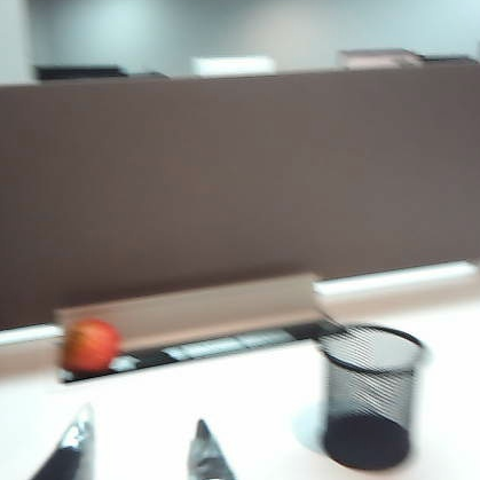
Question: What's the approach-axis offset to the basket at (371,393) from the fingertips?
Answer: 247 millimetres

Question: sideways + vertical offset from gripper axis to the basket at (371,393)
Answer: Right 154 millimetres; down 244 millimetres

